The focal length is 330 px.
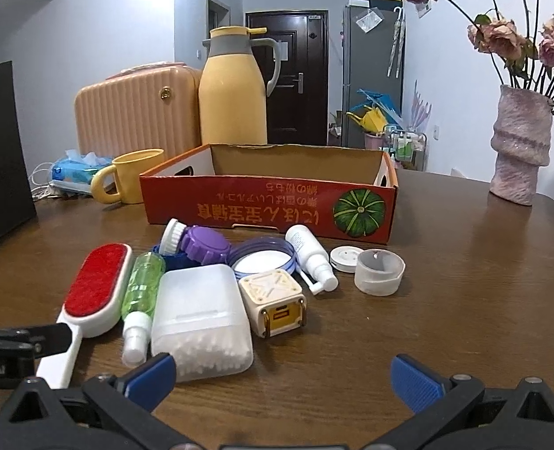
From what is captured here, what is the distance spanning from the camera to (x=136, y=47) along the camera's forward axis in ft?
8.34

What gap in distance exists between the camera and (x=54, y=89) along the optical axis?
278.6 centimetres

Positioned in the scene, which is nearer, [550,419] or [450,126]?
[550,419]

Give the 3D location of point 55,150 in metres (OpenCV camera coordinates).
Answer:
(-2.486, -0.948, 3.076)

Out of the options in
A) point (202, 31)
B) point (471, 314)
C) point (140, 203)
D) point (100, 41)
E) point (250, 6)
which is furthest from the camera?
point (250, 6)

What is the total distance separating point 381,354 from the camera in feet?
0.71

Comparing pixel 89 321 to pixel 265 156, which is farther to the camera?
pixel 265 156

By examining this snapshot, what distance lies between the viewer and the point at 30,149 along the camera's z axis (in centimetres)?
311.7

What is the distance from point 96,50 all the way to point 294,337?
3.48 meters

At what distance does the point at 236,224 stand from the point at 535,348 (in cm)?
35.5

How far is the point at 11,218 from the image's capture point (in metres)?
0.48

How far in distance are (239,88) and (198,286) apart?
490 millimetres

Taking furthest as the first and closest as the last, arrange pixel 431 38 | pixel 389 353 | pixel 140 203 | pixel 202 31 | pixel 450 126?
pixel 202 31
pixel 431 38
pixel 450 126
pixel 140 203
pixel 389 353

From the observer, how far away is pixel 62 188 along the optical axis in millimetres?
592

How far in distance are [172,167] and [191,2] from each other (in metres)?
3.12

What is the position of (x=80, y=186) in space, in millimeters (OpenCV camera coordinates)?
(-397, -93, 585)

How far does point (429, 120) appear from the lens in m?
1.94

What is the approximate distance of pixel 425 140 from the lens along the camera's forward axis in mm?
1970

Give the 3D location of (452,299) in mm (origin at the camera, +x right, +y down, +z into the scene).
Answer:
(165, 65, 273)

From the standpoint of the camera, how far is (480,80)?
1128 mm

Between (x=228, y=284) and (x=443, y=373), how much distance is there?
0.17m

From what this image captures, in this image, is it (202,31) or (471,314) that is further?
(202,31)

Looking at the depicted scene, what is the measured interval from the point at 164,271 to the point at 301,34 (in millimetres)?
4817
